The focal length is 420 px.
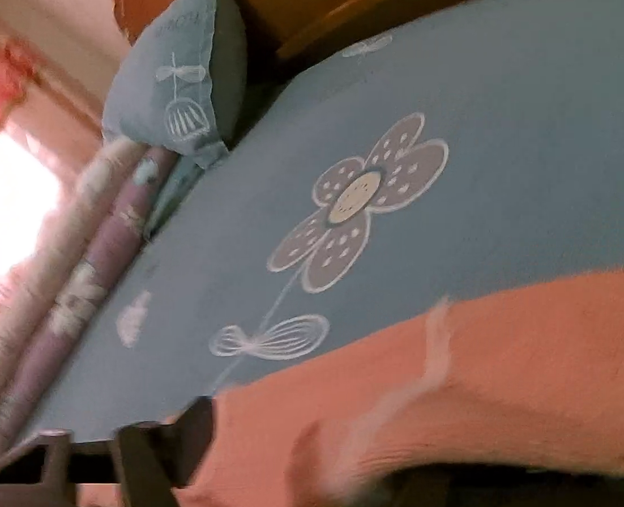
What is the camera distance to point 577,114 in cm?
17.0

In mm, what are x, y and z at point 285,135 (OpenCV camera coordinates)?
(-32, -149, 518)

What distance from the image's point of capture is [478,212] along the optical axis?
18.4 centimetres

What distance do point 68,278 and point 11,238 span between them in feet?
5.022

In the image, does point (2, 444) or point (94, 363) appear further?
point (2, 444)

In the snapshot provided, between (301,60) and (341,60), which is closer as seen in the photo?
(341,60)

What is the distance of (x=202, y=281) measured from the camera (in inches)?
15.53

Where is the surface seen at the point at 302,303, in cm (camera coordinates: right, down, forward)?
(-0.5, 2.9, 24.7)

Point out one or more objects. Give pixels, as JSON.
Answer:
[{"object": "sleeve", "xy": [501, 391]}]

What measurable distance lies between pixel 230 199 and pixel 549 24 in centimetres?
39.6

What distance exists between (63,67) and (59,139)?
43.4cm

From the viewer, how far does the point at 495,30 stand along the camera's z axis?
293 mm

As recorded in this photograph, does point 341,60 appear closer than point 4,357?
Yes

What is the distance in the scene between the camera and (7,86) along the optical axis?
1711 millimetres

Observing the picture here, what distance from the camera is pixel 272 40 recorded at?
713 mm

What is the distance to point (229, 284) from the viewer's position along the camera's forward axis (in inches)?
13.56

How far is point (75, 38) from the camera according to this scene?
185.5 cm

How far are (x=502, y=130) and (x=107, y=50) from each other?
222.4 cm
